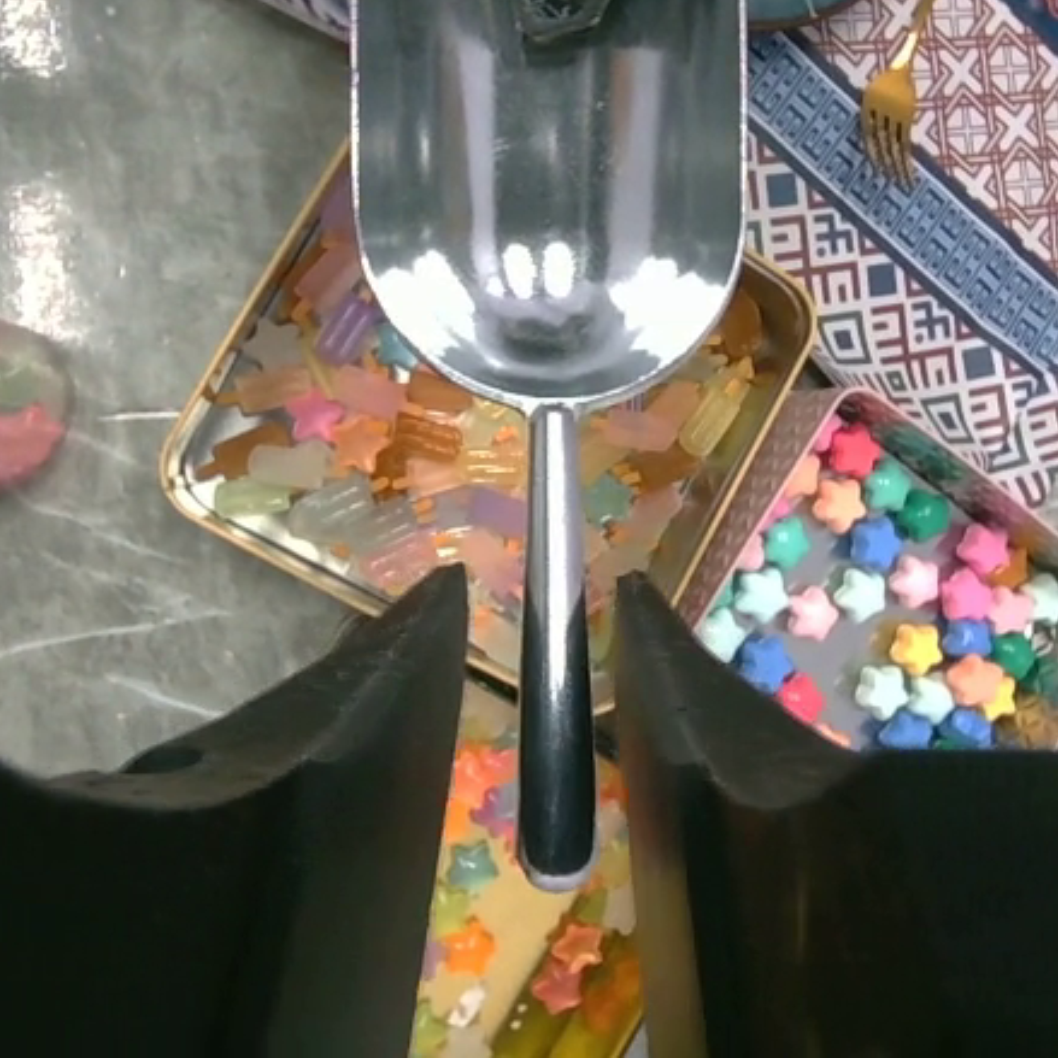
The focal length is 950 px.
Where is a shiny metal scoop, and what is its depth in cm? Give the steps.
Location: (548, 191)
Edges: (548, 44), (548, 888)
Apparent size = 888 - 44 = 844 px
True size ≈ 13.1 cm
Distance from the camera = focal length * true size / apparent size = 950 * 13.1 / 844 = 14.7 cm
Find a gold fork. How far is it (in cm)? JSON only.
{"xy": [892, 92], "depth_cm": 42.4}
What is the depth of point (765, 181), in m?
0.411
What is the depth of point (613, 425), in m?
0.381
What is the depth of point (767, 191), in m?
0.411
